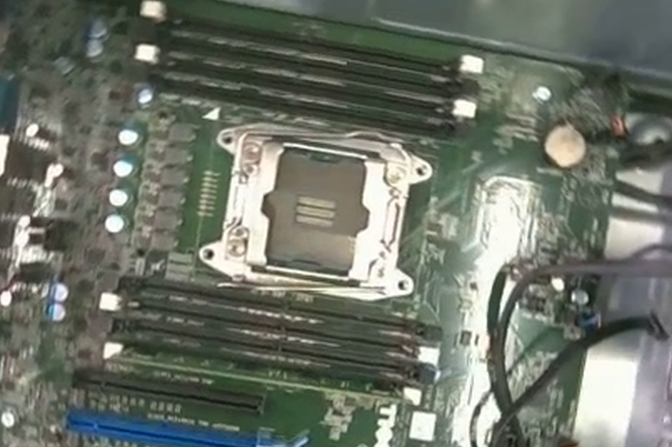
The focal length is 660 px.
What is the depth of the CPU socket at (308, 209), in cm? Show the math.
Actual size ≈ 8.3 cm
Endpoints: (229, 199), (403, 221)
Size in pixels = √((403 − 229)² + (221 − 199)²) = 175 px
Depth = focal length × actual size / size in pixels = 660 × 8.3 / 175 = 31.3 cm
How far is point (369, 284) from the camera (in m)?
0.315
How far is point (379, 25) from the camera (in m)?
0.311
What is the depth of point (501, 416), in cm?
31.7
